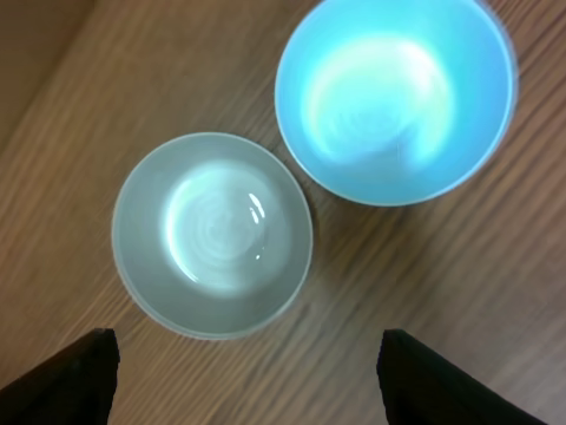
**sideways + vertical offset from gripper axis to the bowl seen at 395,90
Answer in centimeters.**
right: 9.7 centimeters, up: 4.0 centimeters

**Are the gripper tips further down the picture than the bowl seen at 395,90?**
yes

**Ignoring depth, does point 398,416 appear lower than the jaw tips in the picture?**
yes

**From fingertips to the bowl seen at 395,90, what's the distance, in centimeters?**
approx. 20.9 centimeters

